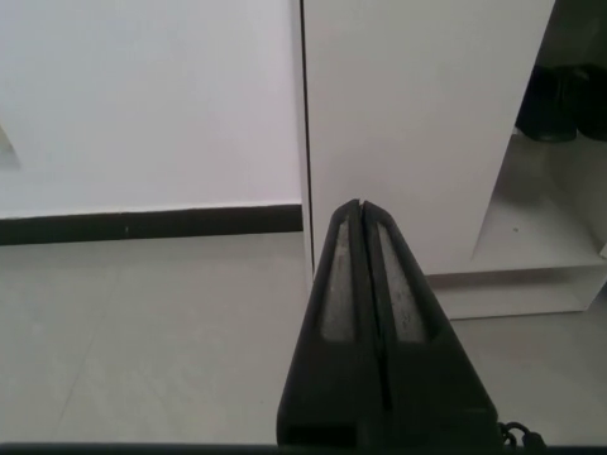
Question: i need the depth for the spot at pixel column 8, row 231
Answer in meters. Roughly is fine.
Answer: 0.91 m

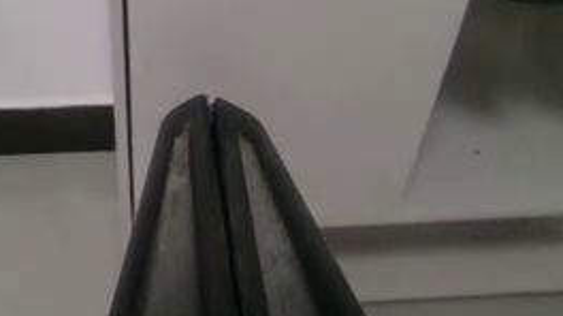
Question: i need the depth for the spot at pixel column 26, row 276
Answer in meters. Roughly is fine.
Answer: 0.74 m

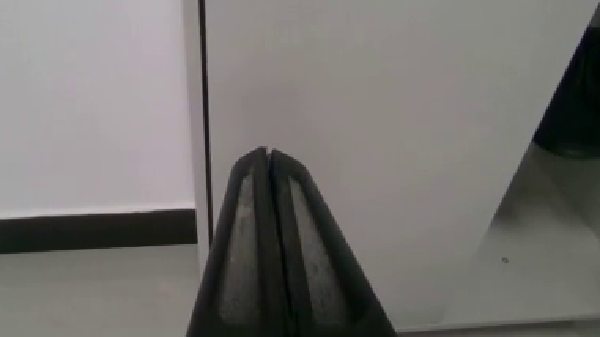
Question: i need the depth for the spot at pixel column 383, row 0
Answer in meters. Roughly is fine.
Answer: 0.31 m

